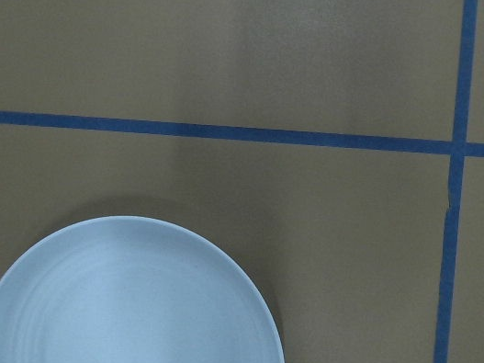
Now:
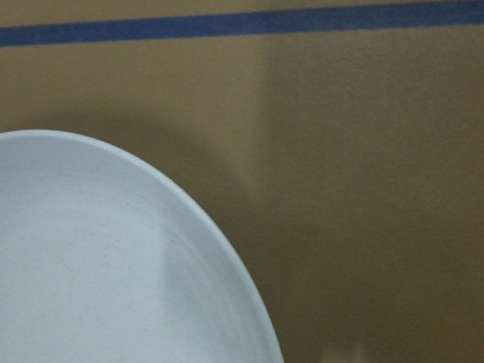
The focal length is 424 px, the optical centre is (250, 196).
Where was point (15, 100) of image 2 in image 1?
[56, 163]
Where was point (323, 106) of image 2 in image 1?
[249, 183]
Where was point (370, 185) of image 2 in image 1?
[273, 229]
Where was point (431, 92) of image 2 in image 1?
[306, 181]
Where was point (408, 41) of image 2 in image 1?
[296, 152]
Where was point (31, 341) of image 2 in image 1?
[67, 315]
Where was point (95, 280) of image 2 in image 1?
[111, 279]
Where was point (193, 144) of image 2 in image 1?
[173, 200]
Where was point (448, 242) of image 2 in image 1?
[312, 261]
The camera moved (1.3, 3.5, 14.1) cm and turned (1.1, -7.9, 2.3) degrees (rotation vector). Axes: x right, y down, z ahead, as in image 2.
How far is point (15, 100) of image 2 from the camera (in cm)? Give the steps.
In image 1: (56, 163)
Lens distortion: small
With the camera's turn undone = (56, 163) rotated by (-1.1, 7.9, -2.3) degrees = (122, 179)
Parallax in x = 122 - 15 = 107 px
Pixels from centre = 122 - 250 = -128 px
Depth = (focal length * move right - pixels from centre * move ahead) / parallax = (424 * 1.3 - (-128) * 14.1) / 107 = (551.2 - (-1804.8)) / 107 = 2356 / 107 = 22.0 cm
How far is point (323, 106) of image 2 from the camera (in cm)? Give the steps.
In image 1: (249, 183)
Lens distortion: small
With the camera's turn undone = (249, 183) rotated by (-1.1, 7.9, -2.3) degrees = (307, 190)
Parallax in y = 190 - 106 = 84 px
Pixels from centre = 190 - 196 = -6 px
Depth = (focal length * move down - pixels from centre * move ahead) / parallax = (424 * 3.5 - (-6) * 14.1) / 84 = (1484 - (-84.6)) / 84 = 1568.6 / 84 = 18.7 cm
